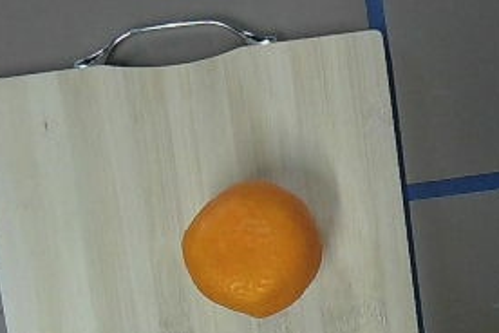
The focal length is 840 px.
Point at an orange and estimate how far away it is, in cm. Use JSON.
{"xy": [250, 248], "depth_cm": 42.9}
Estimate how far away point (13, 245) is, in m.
0.50
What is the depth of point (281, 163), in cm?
48.5
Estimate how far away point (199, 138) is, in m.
0.48
